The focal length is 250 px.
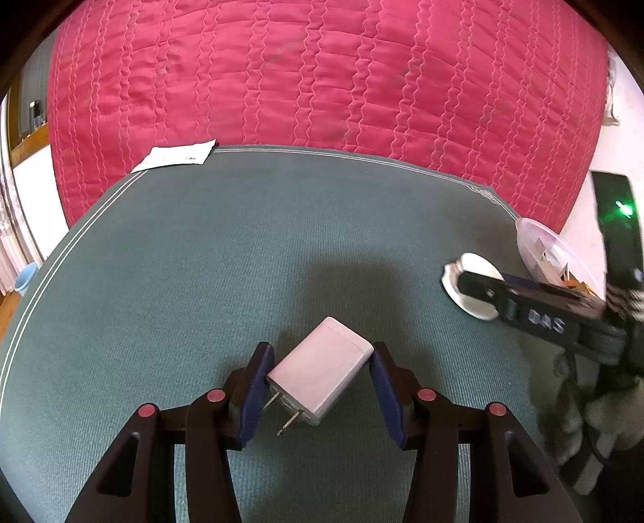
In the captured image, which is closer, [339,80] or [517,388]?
[517,388]

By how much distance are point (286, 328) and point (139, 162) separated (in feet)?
1.753

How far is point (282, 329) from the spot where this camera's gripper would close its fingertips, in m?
0.034

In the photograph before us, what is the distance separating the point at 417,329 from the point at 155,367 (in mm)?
175

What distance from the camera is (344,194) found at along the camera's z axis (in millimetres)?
299

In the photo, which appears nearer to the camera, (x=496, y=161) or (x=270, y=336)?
(x=270, y=336)

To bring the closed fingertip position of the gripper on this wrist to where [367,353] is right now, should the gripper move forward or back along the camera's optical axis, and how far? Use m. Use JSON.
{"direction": "back", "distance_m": 0.023}

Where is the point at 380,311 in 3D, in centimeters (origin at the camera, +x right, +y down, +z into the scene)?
(4.0, 2.1, 17.4)

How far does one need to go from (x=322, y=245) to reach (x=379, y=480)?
7.30 inches

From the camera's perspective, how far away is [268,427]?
10.8 cm

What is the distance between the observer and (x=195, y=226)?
8.51 inches

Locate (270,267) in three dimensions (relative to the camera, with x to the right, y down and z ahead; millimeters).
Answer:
(-41, -11, 190)

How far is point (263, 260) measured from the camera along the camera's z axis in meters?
0.194

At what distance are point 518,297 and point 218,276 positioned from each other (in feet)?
0.653

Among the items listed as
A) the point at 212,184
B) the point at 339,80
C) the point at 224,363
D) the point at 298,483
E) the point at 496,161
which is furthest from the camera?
the point at 496,161

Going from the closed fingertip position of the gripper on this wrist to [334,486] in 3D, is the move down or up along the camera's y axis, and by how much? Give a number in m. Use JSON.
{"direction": "down", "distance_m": 0.065}

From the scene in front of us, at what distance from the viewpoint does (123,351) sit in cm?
11.7

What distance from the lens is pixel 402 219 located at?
0.908 feet

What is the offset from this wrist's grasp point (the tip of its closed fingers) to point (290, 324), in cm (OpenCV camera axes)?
(-2.1, -0.8, 2.6)

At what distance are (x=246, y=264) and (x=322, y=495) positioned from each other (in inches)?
6.54

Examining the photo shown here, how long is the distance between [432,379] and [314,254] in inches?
5.30

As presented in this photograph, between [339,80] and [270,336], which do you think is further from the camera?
[339,80]

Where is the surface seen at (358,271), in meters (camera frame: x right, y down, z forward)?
(0.028, -0.009, 0.200)

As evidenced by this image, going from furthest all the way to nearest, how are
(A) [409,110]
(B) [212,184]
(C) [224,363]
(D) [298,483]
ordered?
(A) [409,110], (B) [212,184], (C) [224,363], (D) [298,483]

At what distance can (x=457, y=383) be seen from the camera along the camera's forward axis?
0.138 meters

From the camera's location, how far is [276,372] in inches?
3.89

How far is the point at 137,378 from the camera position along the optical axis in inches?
4.27
